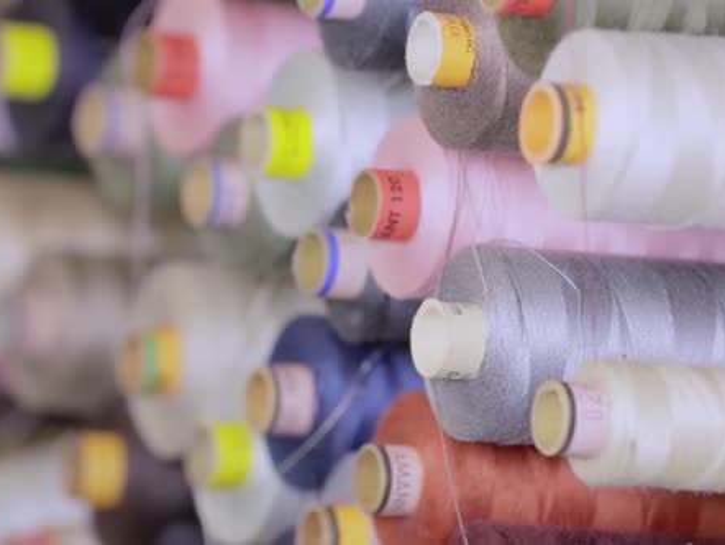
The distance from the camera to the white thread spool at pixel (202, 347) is 87.2 centimeters.
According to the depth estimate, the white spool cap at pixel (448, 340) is 63.5 centimeters from the camera.
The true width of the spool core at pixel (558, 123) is 2.0 centimeters.
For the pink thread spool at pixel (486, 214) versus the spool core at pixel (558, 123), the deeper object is the pink thread spool.
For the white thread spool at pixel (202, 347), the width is 4.8 centimeters.
